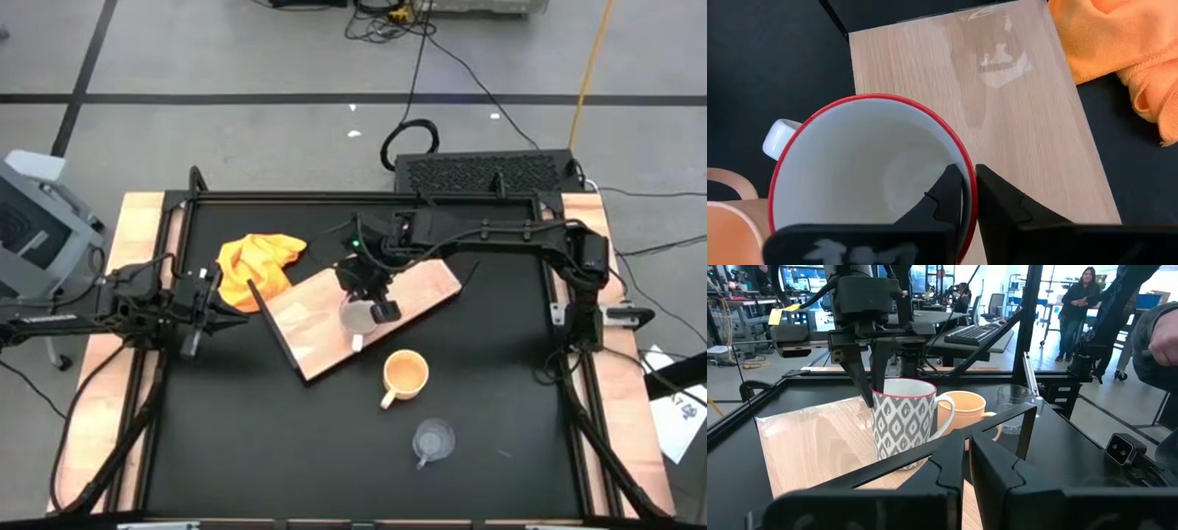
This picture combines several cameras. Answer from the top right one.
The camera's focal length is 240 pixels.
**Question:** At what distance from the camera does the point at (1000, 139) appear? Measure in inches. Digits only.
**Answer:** 8.0

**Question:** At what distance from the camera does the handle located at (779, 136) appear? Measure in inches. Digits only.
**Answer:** 4.8

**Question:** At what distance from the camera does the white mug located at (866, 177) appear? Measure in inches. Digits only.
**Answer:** 5.1

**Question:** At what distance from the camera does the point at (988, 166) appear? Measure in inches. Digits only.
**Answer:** 7.9

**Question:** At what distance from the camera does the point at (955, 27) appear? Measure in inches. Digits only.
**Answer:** 9.0

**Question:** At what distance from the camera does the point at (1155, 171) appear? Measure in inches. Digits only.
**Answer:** 9.5

